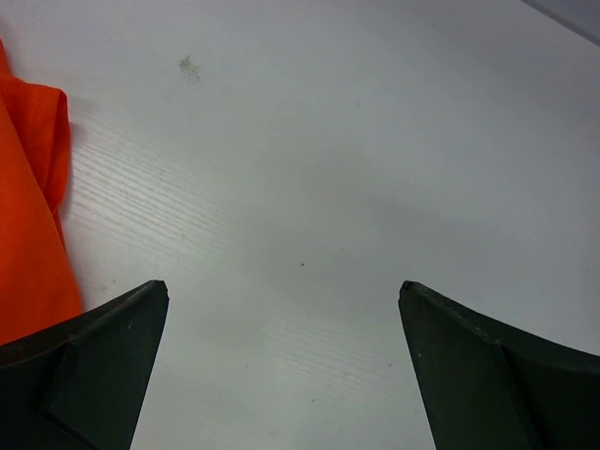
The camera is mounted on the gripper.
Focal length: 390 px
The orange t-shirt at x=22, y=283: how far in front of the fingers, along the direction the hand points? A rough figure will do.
I'd say 3cm.
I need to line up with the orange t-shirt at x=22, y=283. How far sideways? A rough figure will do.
From here, 14cm to the left.
